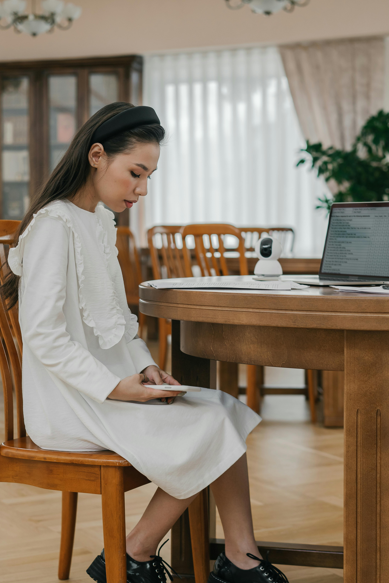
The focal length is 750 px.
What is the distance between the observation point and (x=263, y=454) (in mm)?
2793

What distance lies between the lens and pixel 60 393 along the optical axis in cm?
136

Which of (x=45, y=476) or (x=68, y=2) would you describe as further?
(x=68, y=2)

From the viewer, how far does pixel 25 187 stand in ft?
22.6

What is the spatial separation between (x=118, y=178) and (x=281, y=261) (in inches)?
71.8

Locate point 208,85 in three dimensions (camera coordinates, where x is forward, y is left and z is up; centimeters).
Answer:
(675, -12, 184)

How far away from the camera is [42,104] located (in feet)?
22.0

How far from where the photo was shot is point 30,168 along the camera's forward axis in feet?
22.3

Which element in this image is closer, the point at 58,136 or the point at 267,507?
the point at 267,507

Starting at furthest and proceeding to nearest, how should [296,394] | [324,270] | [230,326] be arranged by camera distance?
[296,394]
[324,270]
[230,326]

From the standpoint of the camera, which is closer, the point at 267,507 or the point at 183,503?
the point at 183,503

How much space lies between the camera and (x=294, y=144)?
6.58 metres

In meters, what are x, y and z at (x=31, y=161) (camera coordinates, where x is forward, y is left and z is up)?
(6.78, 1.48, 1.18)

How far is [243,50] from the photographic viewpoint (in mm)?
6609

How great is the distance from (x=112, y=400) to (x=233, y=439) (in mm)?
228

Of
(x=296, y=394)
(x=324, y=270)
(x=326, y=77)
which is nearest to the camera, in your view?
(x=324, y=270)

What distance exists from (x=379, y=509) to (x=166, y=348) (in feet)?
9.16

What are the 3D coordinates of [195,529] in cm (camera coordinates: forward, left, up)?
(154, 0, -50)

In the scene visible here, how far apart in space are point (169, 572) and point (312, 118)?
529 centimetres

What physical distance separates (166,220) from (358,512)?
5.77 m

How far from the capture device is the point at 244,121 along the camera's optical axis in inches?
264

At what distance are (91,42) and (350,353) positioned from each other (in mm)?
6097

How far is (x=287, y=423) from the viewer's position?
3347 millimetres
